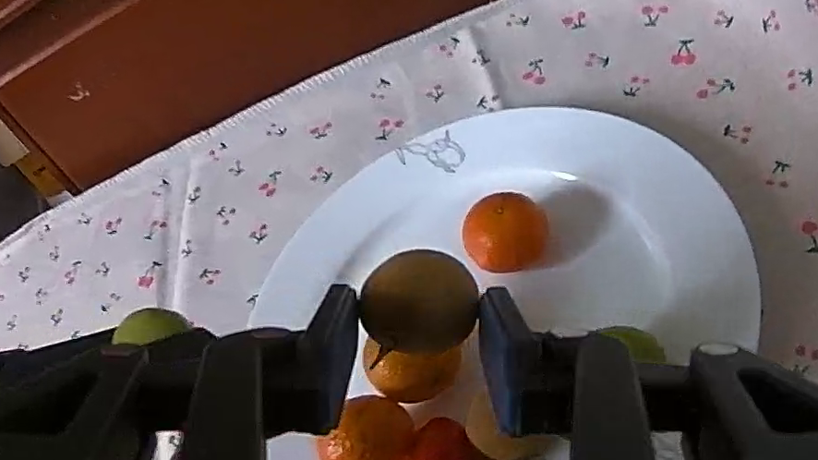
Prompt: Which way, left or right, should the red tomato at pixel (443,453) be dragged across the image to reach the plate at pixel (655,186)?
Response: right

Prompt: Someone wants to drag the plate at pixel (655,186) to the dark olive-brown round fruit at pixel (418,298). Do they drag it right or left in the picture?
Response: left

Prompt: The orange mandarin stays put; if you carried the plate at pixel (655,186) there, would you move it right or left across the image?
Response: left

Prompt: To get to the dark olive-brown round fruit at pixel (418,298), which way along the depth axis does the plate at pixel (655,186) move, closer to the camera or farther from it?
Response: closer

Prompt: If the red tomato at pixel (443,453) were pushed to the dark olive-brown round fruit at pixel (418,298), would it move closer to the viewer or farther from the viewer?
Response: closer

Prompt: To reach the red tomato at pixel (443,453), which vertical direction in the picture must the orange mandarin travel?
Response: down

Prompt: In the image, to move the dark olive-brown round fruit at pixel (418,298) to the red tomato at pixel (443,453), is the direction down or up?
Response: down

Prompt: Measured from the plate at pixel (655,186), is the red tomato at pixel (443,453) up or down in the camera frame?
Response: down

